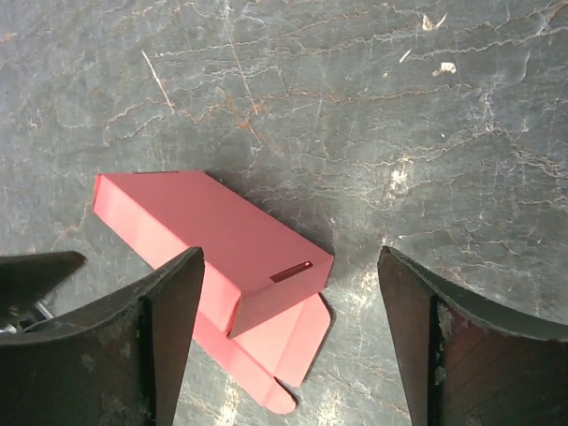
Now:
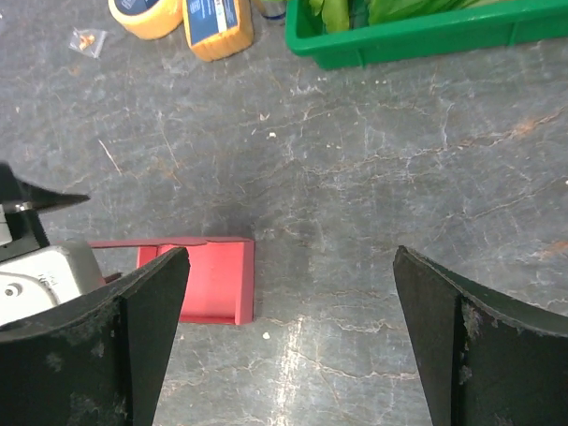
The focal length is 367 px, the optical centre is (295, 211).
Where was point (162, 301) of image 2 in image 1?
on the gripper
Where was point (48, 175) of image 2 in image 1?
[88, 100]
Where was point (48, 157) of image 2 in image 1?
[85, 73]
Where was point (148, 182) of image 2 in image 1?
[211, 131]
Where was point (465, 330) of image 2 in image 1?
on the gripper
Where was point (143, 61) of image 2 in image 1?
out of view
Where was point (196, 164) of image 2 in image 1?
[286, 111]
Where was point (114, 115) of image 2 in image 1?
[159, 8]
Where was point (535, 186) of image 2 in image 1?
out of view
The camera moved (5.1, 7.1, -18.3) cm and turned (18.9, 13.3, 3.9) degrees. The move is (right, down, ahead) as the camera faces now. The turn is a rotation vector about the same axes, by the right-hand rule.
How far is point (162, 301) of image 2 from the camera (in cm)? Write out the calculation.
Match in image 1: it moves with the camera, so can't triangulate
Depth by eye ≈ 12.2 cm
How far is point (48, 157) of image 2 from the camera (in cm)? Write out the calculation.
Match in image 1: (85, 73)
Lens distortion: small
Without the rotation = (85, 73) rotated by (-18.9, -13.3, -3.9) degrees = (-34, 207)
Shift in x = -34 − 48 = -82 px
Pixels from centre = -34 − 295 = -329 px
Depth = (focal length × move right − pixels from centre × move ahead) / shift = (367 × 5.1 − (-329) × (-18.3)) / (-82) = (1871.7 − 6020.7) / (-82) = -4149 / (-82) = 50.6 cm
